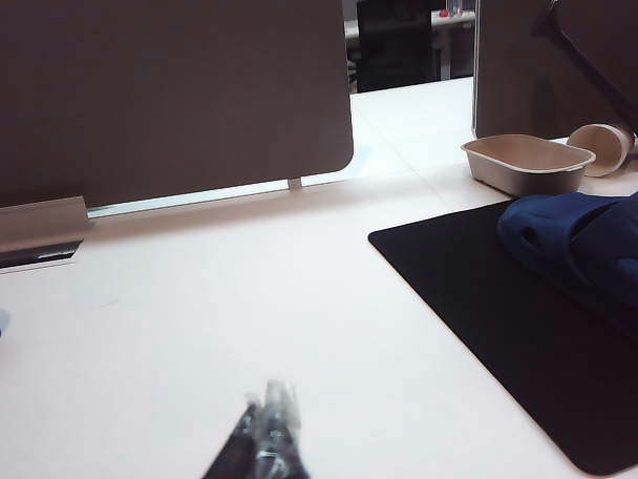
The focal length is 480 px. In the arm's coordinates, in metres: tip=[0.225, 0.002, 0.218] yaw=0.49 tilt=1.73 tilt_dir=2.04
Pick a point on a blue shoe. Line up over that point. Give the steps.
Blue shoe: pixel (580, 243)
Going straight down, the gripper lands: below the picture
Gap right in the picture ≈ 0.222 m
Gap up in the picture ≈ 0.306 m
Picture right, in the arm's axes = (cos(yaw), sin(yaw)) = (cos(0.49), sin(0.49)) = (0.882, 0.471)
Picture up, in the arm's axes = (-sin(yaw), cos(yaw)) = (-0.471, 0.882)
Move = gap right * picture right + gap up * picture up = 0.222 * (0.882, 0.471) + 0.306 * (-0.471, 0.882) = (0.052, 0.374) m
Target = tip + move = (0.225, 0.002) + (0.052, 0.374) = (0.277, 0.376) m
Distance to move = sqrt(0.052^2 + 0.374^2) = 0.378 m
Lined up before the move (within 0.02 m)? 0.378 >= 0.02, so no
